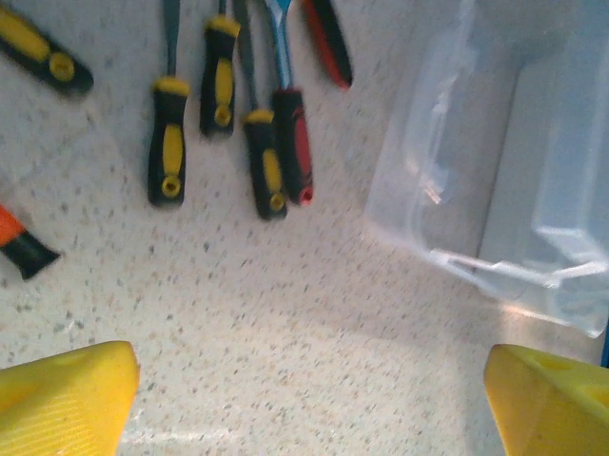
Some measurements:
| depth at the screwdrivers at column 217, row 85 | 18 centimeters |
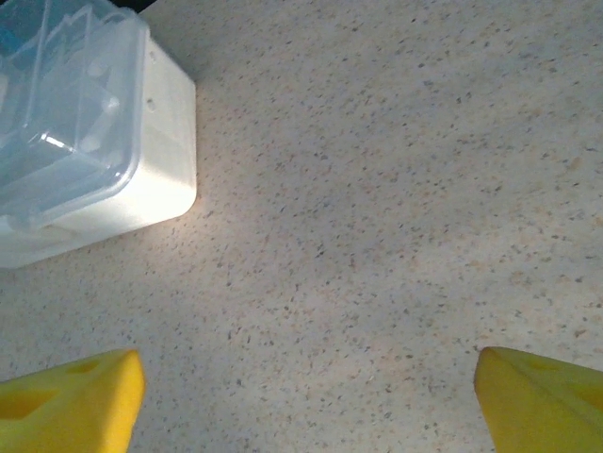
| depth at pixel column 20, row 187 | 24 centimeters |
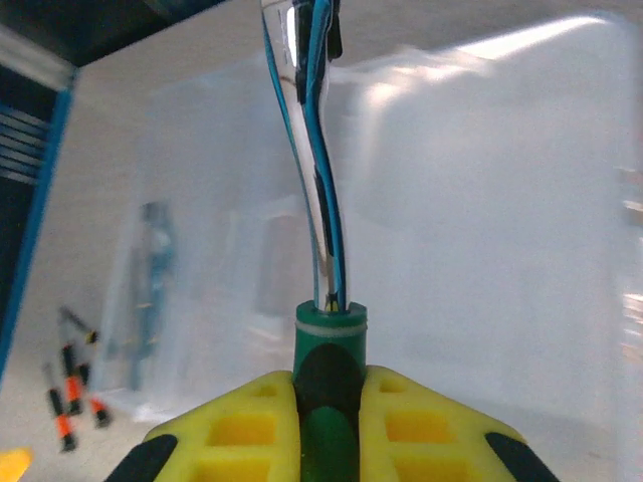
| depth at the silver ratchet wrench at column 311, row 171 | 8 centimeters |
